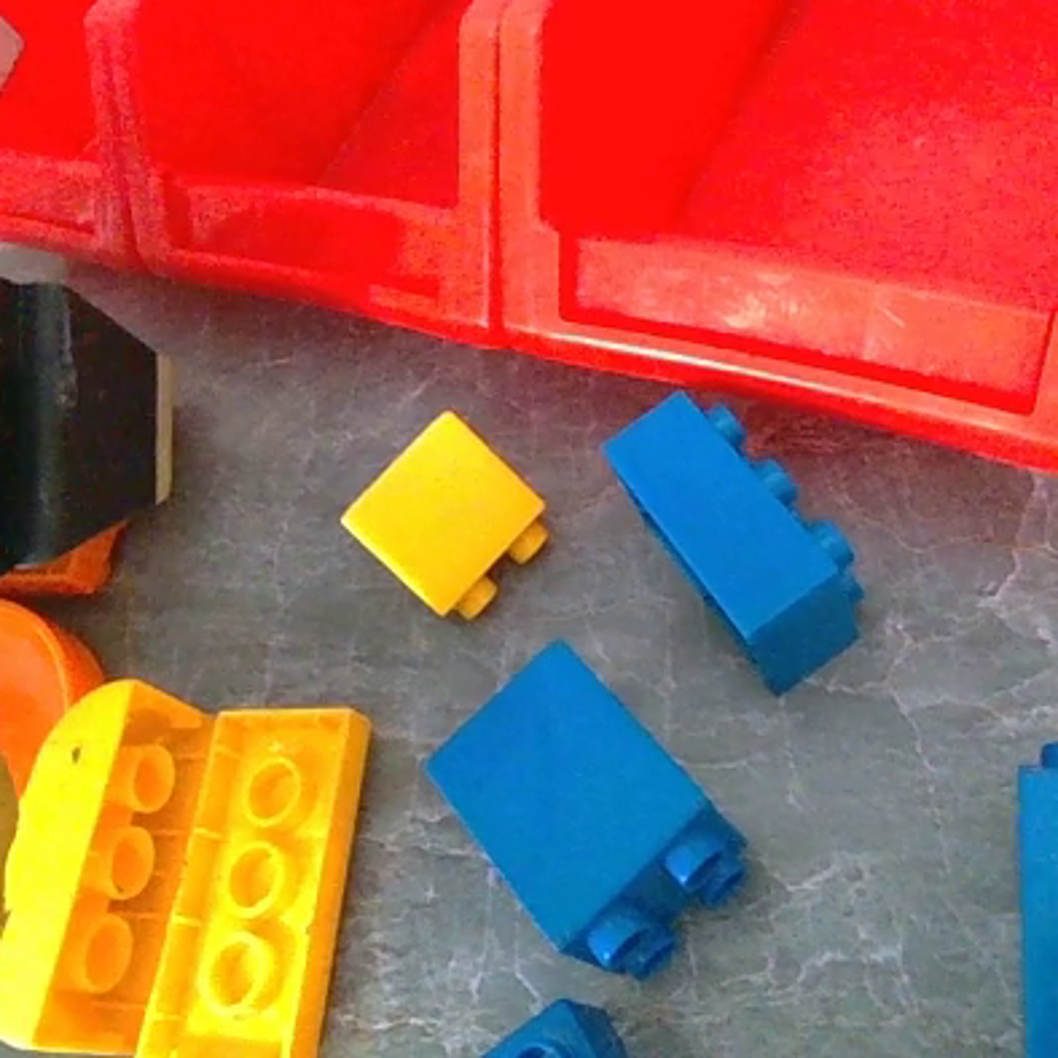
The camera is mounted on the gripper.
Q: Can you estimate how wide the rectangular yellow studded brick at (452,508) actually is in metres? Answer in a sentence.
A: The rectangular yellow studded brick at (452,508) is approximately 0.031 m in width.
Q: For this image, determine the depth of the rectangular yellow studded brick at (452,508). (in metres) Answer in a sentence.
A: Looking through the camera, the rectangular yellow studded brick at (452,508) is about 0.215 m away.
